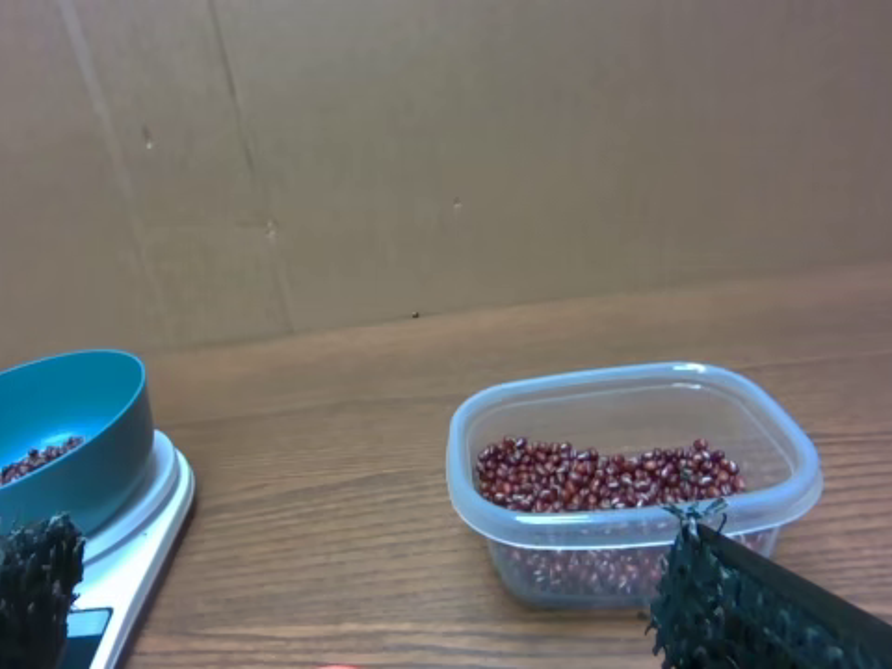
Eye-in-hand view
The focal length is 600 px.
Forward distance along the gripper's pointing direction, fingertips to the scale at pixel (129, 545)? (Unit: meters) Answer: Along the gripper's pointing direction, the scale lies ahead of the fingertips by 0.201 meters.
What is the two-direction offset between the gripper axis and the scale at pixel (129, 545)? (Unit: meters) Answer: Aligning the claw with the scale at pixel (129, 545) in the gripper's own frame takes 0.150 meters to the left and 0.194 meters down.
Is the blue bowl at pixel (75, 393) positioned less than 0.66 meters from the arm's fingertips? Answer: Yes.
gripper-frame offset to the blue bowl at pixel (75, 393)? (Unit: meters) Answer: In the end effector's own frame, reaching the blue bowl at pixel (75, 393) takes a move of 0.223 meters to the left, 0.152 meters down and 0.307 meters forward.
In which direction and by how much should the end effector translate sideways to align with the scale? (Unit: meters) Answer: The horizontal offset in the image from the tool tip to the scale is 0.150 meters to the left.
